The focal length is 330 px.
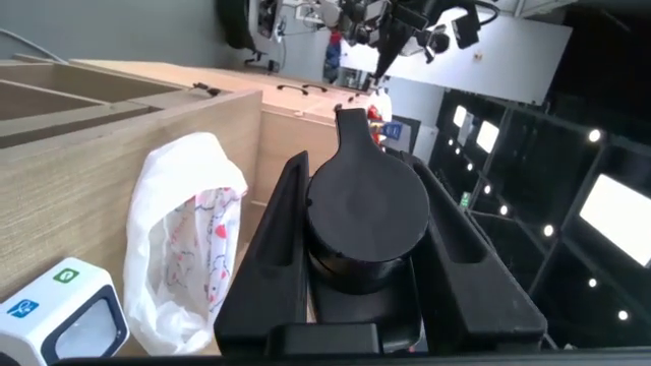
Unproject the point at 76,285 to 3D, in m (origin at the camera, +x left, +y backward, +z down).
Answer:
(0.256, -0.342, 0.108)

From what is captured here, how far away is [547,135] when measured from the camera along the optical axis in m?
4.29

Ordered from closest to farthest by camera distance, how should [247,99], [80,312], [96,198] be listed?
1. [80,312]
2. [96,198]
3. [247,99]

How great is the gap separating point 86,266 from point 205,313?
0.861 ft

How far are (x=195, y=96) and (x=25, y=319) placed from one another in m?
0.52

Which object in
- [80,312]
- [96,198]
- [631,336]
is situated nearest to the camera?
[80,312]

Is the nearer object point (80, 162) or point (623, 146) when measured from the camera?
point (80, 162)

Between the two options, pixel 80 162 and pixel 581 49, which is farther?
pixel 581 49

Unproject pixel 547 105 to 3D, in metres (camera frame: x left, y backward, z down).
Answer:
(-3.026, -4.455, -1.028)

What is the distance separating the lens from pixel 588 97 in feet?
12.72

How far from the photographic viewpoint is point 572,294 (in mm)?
3310

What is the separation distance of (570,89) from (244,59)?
13.389 feet

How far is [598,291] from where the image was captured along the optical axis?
3.00 meters

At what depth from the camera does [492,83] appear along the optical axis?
4508 millimetres

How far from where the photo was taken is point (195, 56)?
6.087 feet

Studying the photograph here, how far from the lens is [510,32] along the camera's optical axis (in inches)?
168.40

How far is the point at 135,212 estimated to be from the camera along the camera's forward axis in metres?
0.42

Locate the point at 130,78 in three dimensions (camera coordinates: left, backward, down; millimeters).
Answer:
(514, -882, -273)

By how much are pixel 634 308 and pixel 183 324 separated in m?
3.45

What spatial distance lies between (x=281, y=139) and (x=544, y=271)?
12.578 ft

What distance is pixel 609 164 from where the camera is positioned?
3336mm

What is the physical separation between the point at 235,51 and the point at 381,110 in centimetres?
116.5

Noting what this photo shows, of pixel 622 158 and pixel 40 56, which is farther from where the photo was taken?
pixel 622 158
